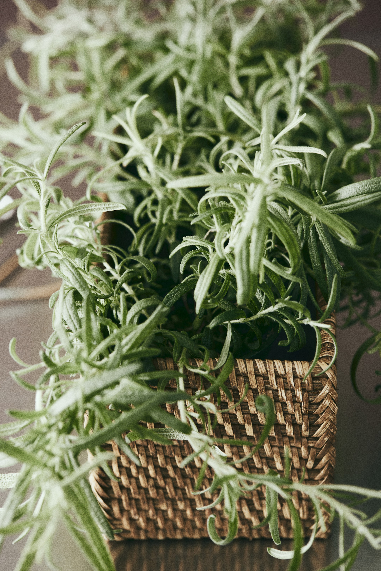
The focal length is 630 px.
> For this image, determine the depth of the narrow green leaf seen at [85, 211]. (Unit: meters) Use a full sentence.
From the viewpoint of this photo, the narrow green leaf seen at [85, 211] is 0.293 meters away.
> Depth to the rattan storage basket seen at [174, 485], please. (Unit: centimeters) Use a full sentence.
Along the camera's viewing axis, the rattan storage basket seen at [174, 485] is 31.5 centimeters out.
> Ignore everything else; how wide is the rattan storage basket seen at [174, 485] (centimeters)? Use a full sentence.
The real width of the rattan storage basket seen at [174, 485] is roughly 12.6 centimeters.
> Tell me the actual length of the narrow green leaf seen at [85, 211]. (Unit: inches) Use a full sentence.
In real life, the narrow green leaf seen at [85, 211] is about 1.4 inches long.
